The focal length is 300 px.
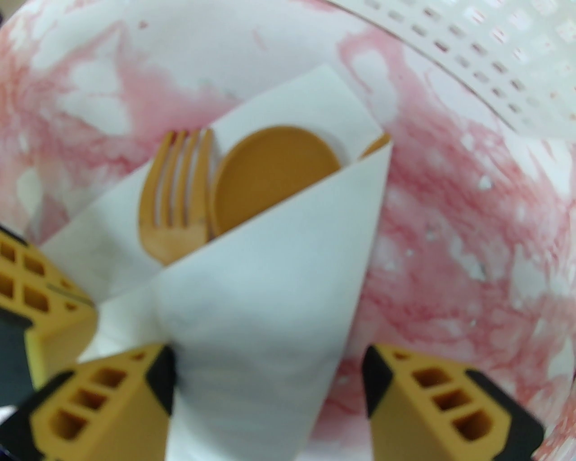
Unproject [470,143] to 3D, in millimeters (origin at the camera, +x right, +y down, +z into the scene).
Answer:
(87, -32, 105)

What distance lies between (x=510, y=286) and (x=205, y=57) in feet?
0.551

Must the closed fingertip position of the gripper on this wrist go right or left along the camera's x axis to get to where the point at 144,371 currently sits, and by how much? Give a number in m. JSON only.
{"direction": "left", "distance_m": 0.037}

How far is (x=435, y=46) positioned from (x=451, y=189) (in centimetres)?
5.9

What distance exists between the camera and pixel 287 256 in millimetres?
88

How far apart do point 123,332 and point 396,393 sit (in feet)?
0.305

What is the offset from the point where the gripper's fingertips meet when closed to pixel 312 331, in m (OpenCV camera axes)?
(0.011, -0.013, -0.001)

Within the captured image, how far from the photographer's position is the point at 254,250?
3.43 inches

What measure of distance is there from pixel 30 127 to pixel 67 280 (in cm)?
8.1

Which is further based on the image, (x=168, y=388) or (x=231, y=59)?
(x=231, y=59)

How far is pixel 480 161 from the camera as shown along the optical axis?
4.11 inches

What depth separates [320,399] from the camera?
0.306 ft

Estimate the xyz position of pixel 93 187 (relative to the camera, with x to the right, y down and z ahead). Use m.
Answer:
(-0.069, -0.012, 0.101)

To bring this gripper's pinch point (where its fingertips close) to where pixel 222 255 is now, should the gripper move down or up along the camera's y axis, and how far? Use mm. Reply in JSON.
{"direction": "up", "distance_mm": 38}

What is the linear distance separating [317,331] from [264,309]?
0.019 meters

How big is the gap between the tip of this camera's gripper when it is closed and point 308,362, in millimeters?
10

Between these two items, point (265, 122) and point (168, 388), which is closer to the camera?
point (168, 388)

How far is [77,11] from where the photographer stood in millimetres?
110

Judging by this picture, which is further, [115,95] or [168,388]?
[115,95]

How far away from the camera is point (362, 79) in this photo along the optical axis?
10.6cm

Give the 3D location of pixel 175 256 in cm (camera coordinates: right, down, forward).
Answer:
(-2.8, 1.2, 8.7)

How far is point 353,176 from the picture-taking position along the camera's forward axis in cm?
9.5

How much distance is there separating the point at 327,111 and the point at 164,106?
6.2 centimetres

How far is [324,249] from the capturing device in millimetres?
90

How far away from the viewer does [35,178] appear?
10.1cm
